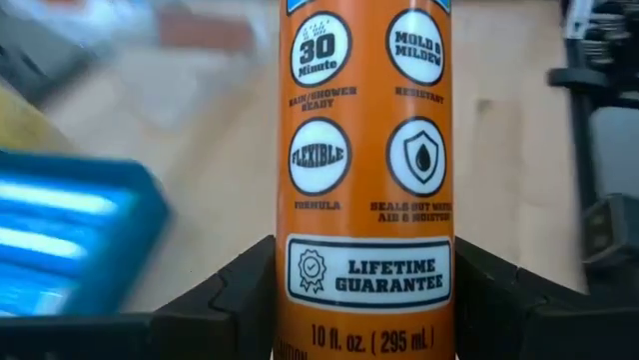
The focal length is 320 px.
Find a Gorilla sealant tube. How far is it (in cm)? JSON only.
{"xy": [364, 255], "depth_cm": 6.8}
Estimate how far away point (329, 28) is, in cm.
7.4
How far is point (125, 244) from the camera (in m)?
0.289
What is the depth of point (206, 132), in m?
0.422
